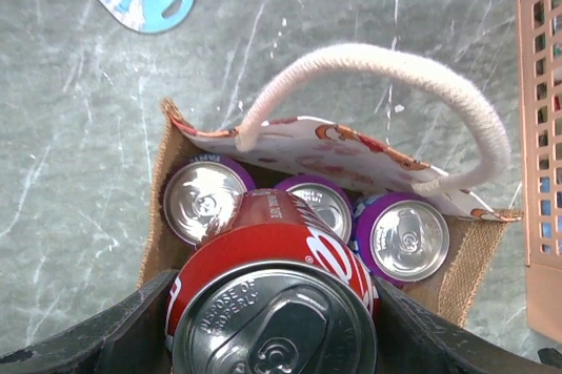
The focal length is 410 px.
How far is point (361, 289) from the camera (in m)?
0.116
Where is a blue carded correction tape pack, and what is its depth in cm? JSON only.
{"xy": [149, 4], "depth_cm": 35.3}
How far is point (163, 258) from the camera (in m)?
0.256
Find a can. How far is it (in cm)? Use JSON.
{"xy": [327, 199], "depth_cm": 26.4}
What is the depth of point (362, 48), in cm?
13.7
